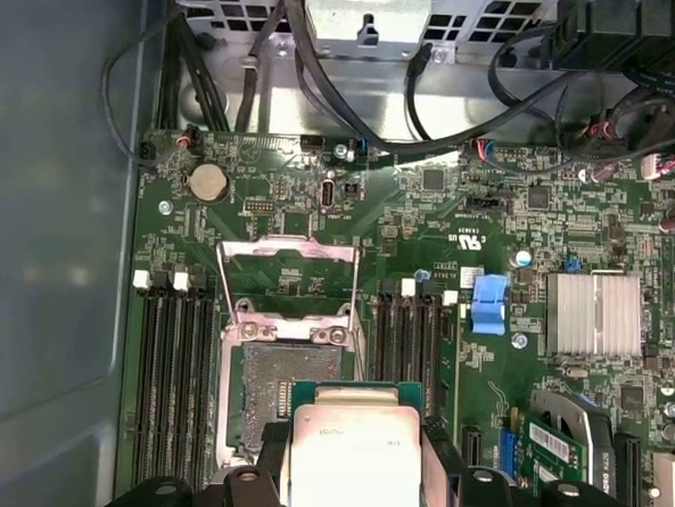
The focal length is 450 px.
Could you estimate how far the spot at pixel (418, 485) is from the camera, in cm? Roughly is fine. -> The camera is 14 centimetres from the spot at pixel (418, 485).
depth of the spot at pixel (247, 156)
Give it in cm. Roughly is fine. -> It's about 25 centimetres away.
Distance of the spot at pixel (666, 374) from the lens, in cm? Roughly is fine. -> Around 24 centimetres.
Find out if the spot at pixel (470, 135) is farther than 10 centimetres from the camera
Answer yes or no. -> yes
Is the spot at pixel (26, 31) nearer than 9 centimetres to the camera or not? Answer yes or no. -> no
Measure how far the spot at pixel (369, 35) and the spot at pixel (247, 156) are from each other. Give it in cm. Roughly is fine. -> Estimated: 10 centimetres.
